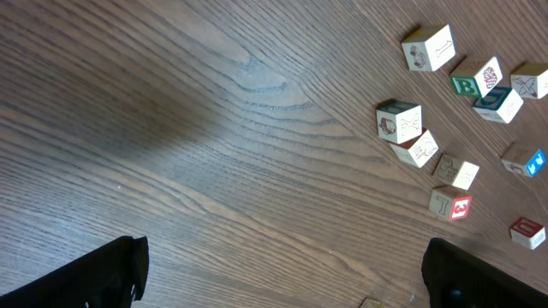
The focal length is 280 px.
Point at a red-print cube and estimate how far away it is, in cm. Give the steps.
Position in the image: (527, 233)
Edges: (521, 245), (532, 221)
Size in the image = √((532 - 521)² + (245 - 221)²) = 26 px
Physical size ≈ 4.1 cm
Distance from the camera = focal length · physical size / size in the image = 280 · 4.1 / 26 = 44.2 cm
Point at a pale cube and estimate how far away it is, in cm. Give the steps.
Position in the image: (400, 115)
Edges: (378, 122), (421, 122)
Size in the image = 421 - 378 = 43 px
Physical size ≈ 4.1 cm
Distance from the camera = focal length · physical size / size in the image = 280 · 4.1 / 43 = 26.7 cm
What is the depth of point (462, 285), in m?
0.070
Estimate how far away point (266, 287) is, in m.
0.310
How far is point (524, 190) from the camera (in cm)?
44.2
